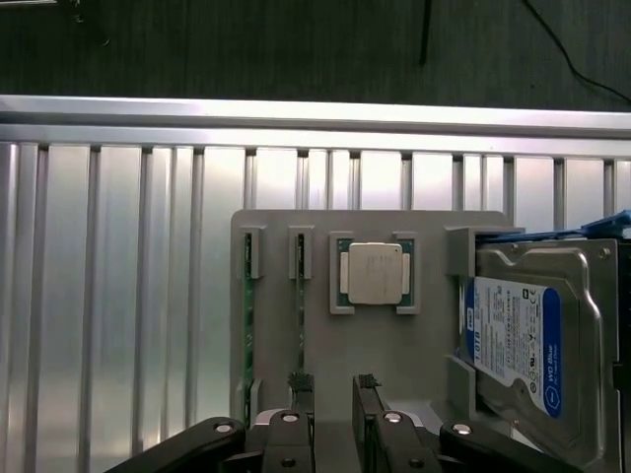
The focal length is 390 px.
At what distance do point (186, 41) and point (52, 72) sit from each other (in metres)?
0.399

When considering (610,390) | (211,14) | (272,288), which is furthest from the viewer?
(211,14)

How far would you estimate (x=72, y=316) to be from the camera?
28.9 cm

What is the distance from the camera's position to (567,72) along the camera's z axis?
118.1cm

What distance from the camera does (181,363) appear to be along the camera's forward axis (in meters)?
0.289

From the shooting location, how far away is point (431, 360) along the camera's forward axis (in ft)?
0.941

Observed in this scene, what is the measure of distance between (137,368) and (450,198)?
0.885 ft

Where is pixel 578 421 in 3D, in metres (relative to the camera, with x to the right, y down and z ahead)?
(0.109, 0.075, 0.159)

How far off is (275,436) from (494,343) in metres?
0.176

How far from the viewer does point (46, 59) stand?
1123 millimetres

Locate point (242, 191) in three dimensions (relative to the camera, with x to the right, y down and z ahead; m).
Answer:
(-0.055, -0.037, 0.295)

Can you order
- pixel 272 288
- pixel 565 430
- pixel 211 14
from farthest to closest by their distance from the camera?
pixel 211 14 > pixel 272 288 > pixel 565 430

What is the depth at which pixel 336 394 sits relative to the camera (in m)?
0.284

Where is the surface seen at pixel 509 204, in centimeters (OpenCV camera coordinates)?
(15.2, -2.9, 30.2)

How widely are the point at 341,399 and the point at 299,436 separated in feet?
0.657

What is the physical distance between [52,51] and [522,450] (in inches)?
57.10

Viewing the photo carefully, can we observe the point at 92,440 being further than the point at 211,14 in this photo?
No

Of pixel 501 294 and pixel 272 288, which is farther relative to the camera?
pixel 272 288

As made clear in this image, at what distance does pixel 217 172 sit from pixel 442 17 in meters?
1.178

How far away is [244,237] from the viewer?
26.5 cm

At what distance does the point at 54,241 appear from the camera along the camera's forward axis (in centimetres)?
29.0

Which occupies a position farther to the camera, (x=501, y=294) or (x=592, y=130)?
(x=592, y=130)

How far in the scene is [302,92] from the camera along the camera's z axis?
1140 mm
